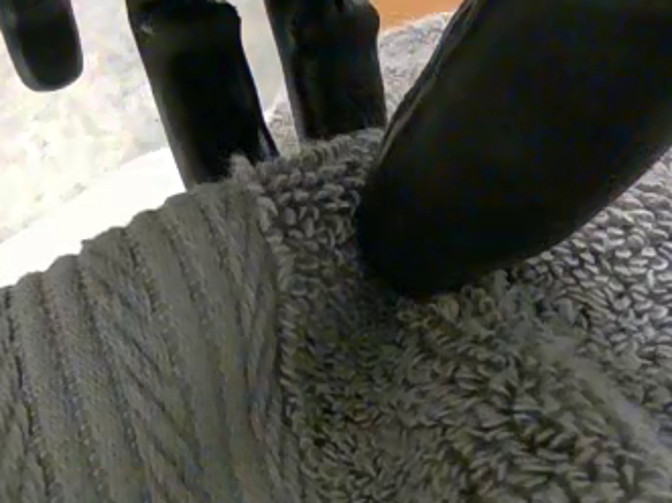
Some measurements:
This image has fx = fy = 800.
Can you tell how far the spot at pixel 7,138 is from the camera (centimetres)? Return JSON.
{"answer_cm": 72.5}
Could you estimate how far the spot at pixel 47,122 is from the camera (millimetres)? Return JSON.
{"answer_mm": 770}
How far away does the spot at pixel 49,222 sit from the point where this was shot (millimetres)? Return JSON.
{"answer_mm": 708}
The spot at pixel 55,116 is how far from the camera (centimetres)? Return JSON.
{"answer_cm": 77.9}
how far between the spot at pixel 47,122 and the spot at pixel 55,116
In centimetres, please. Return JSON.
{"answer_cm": 1.3}
